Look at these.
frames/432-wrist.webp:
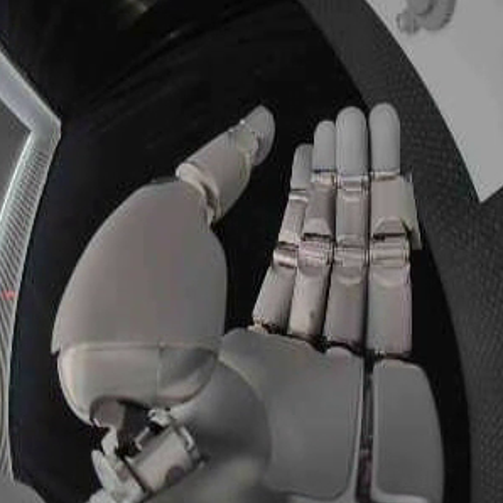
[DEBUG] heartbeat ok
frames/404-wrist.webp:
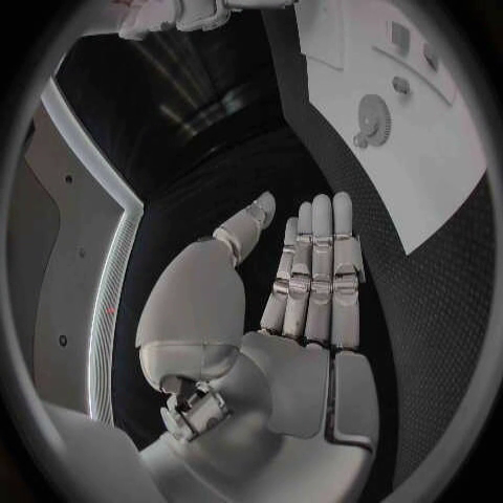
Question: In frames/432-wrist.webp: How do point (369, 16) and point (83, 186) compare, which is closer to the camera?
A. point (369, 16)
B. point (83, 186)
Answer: A

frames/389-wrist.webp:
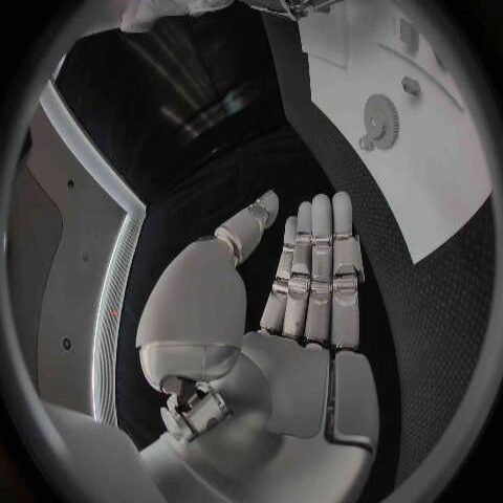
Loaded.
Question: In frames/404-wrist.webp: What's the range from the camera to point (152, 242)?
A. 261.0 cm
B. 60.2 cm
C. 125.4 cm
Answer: C

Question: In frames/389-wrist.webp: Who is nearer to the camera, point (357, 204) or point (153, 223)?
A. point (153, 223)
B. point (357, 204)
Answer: B

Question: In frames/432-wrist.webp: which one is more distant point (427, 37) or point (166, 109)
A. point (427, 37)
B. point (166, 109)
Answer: B

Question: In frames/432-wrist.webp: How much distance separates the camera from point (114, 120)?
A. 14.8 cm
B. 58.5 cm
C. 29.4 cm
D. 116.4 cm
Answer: D

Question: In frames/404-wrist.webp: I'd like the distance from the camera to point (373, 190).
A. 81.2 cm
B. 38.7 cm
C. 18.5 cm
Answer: C

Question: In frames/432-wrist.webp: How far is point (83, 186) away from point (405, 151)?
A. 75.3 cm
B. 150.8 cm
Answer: B

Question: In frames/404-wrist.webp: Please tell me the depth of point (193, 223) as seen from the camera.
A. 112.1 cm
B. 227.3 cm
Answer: A

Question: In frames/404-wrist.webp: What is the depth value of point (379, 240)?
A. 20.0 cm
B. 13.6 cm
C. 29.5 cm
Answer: A

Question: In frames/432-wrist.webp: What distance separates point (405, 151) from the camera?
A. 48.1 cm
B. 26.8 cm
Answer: B

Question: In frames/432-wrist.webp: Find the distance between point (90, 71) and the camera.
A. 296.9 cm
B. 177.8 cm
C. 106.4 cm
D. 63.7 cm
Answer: C

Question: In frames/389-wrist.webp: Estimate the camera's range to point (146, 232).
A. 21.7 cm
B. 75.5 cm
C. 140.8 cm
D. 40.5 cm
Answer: C

